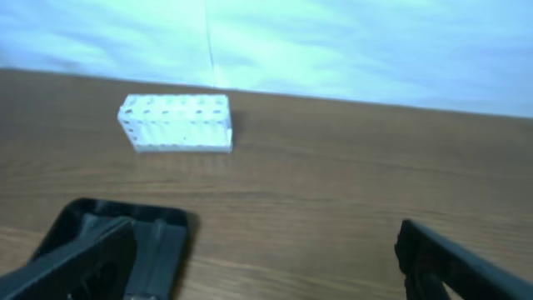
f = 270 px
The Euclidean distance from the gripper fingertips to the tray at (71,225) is 0.415 m.
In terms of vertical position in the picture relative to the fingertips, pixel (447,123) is further up.
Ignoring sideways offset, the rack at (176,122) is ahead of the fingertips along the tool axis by 0.348 m.
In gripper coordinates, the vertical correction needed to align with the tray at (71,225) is 0.206 m down.
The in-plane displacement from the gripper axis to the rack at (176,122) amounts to 0.154 m left and 0.098 m down.
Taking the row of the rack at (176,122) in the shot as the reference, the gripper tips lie below it.
